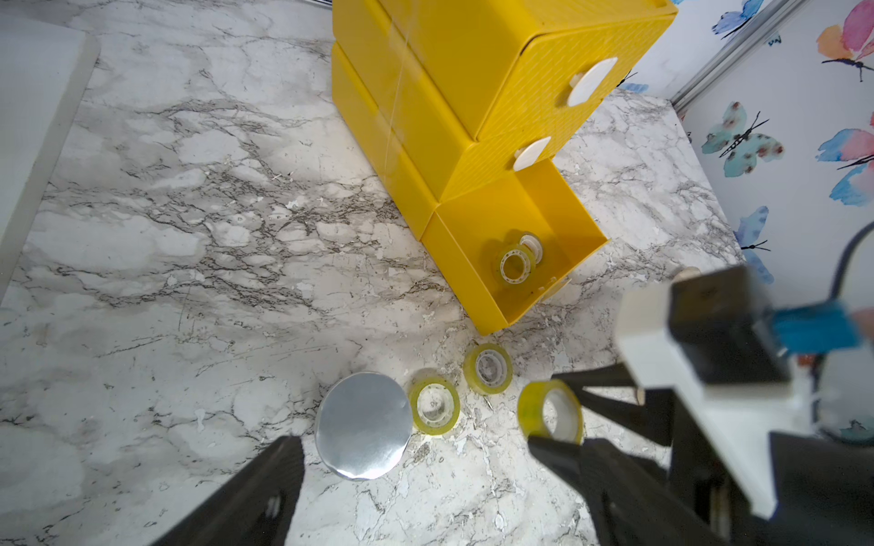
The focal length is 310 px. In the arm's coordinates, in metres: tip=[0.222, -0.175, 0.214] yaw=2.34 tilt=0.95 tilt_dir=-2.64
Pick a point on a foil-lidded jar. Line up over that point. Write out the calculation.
Foil-lidded jar: at (363, 425)
Where the gripper would land: (378, 440)
Error right in the image ~ -0.010 m
Error up in the image ~ 0.008 m
Image right, in the arm's axes = (cos(yaw), sin(yaw)) = (cos(2.34), sin(2.34)) = (-0.696, 0.718)
Image up, in the arm's axes = (-sin(yaw), cos(yaw)) = (-0.718, -0.696)
Move = error right * image right + error up * image up = -0.010 * (-0.696, 0.718) + 0.008 * (-0.718, -0.696) = (0.001, -0.013) m
Goal = tip + move = (0.222, -0.175) + (0.001, -0.013) = (0.223, -0.188) m
Distance to move = sqrt(0.001**2 + (-0.013)**2) = 0.013 m
Lined up to begin with (within 0.02 m)? 0.013 < 0.02, so yes
